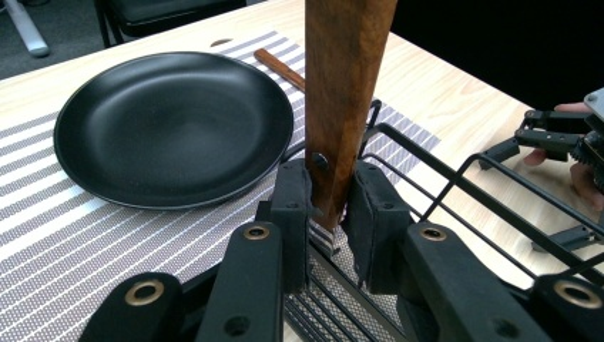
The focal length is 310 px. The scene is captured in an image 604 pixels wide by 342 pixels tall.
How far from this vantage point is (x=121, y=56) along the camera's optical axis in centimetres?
38.1

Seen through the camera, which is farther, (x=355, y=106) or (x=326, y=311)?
(x=326, y=311)

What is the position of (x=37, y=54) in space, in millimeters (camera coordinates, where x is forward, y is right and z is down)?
(1324, -1141, -503)

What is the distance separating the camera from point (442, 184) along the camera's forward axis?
312mm

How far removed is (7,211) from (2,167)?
50 millimetres

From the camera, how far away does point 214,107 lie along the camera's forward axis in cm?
32.9

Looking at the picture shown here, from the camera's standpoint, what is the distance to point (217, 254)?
0.786ft

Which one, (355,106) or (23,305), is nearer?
(355,106)

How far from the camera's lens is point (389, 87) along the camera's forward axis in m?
0.41

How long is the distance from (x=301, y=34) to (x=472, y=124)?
10.65 inches

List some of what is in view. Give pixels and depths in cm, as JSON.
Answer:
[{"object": "wooden-handled utensil", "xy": [346, 91], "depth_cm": 6.8}, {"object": "black pan", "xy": [171, 124], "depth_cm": 30.9}]

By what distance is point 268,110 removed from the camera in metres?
0.33

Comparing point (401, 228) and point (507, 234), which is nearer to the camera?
point (401, 228)

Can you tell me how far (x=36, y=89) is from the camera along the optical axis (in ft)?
1.08

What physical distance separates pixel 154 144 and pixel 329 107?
260mm

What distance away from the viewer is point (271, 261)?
0.06 meters

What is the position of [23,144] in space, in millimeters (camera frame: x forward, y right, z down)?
(281, -255, -24)

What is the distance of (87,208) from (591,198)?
1.474 ft
